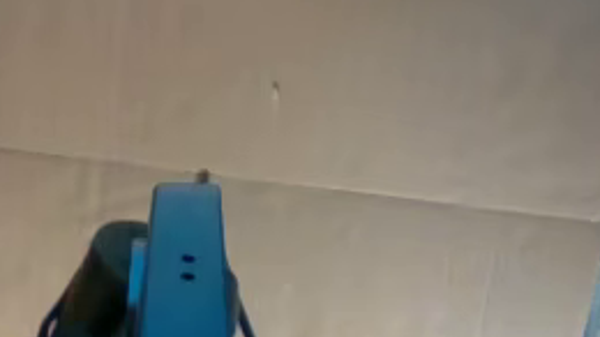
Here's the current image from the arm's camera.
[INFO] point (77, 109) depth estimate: 91.3 centimeters
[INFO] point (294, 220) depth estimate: 94.6 centimeters
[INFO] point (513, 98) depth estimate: 92.9 centimeters
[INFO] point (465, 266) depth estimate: 96.2 centimeters
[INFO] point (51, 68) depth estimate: 90.3 centimeters
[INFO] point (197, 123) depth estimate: 92.2 centimeters
